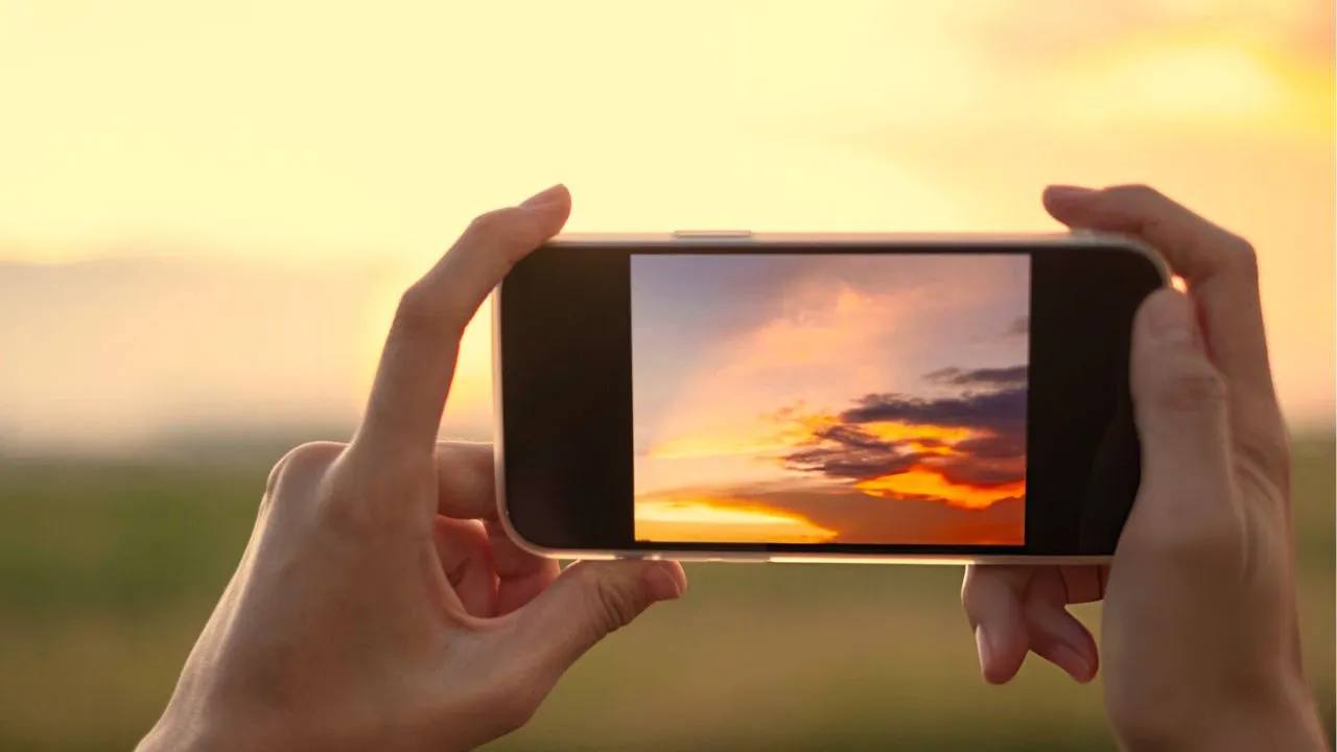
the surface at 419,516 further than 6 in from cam yes
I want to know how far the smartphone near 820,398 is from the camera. 35.3 cm from the camera.
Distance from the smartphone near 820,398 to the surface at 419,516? The distance is about 8.9 cm.
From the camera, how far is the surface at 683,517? Roughly 36.1 cm from the viewpoint.
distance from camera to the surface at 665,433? 35.8 cm.
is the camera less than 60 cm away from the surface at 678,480 yes
